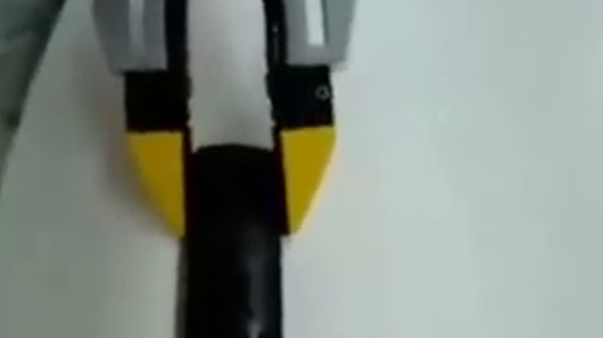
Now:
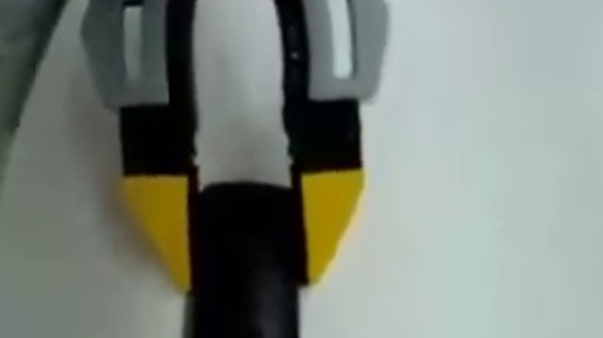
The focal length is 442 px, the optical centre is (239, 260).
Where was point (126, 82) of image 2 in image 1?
[130, 51]
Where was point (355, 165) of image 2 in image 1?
[328, 122]
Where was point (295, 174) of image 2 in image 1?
[276, 133]
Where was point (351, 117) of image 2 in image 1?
[324, 81]
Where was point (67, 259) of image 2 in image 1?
[72, 213]
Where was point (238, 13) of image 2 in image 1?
out of view
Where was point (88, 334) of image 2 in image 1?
[89, 279]
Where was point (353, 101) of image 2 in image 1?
[325, 66]
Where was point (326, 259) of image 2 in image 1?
[304, 209]
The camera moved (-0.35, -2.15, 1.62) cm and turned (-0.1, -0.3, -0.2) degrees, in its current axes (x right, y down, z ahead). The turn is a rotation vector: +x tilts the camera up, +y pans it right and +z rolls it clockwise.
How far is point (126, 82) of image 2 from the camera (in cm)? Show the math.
In image 1: (130, 51)
Lens distortion: too large to triangulate
Estimated depth ≈ 12.3 cm
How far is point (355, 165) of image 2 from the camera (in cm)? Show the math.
In image 1: (328, 122)
Lens distortion: too large to triangulate
Estimated depth ≈ 13.4 cm
